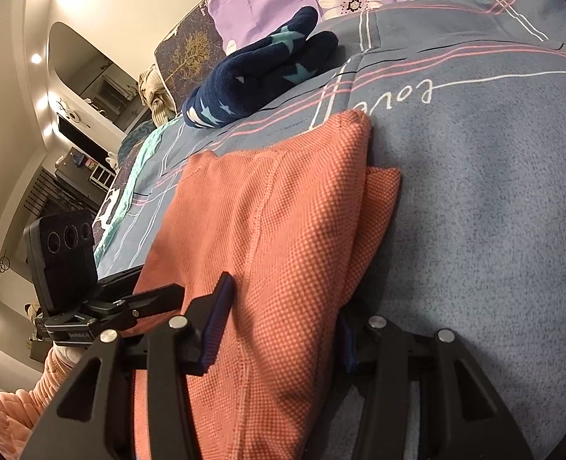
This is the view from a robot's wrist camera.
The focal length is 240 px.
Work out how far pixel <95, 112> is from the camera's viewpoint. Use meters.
2.064 m
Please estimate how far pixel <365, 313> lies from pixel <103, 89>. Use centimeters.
473.4 cm
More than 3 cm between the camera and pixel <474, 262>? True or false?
True
